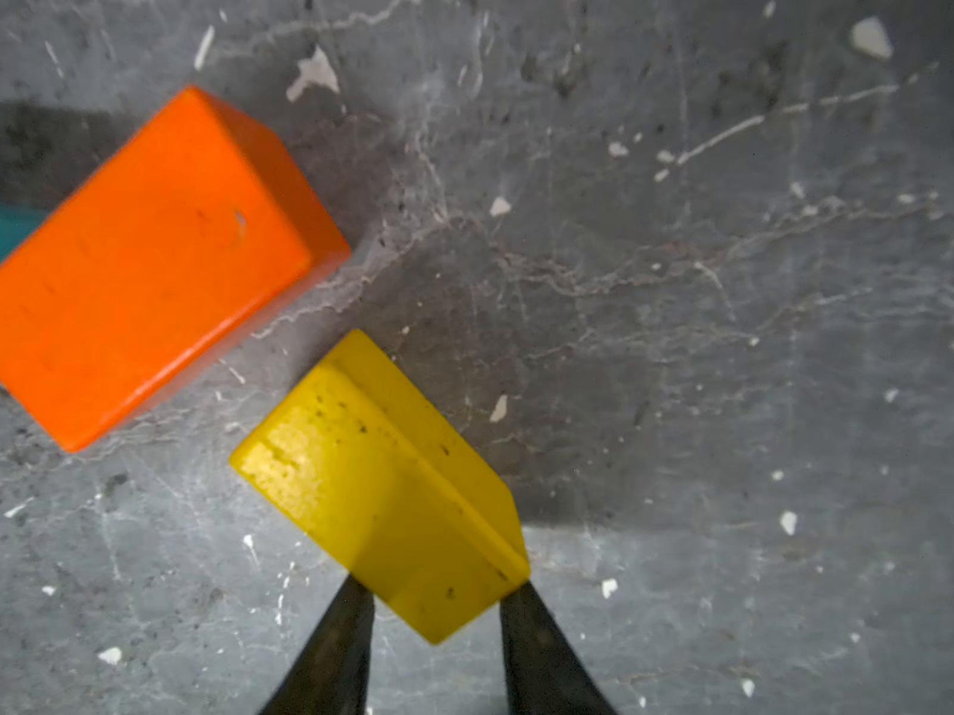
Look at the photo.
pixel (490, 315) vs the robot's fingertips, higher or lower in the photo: higher
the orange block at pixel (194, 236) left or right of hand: left
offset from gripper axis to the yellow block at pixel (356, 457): 17 mm left; 39 mm up
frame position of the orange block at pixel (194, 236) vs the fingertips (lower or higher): higher
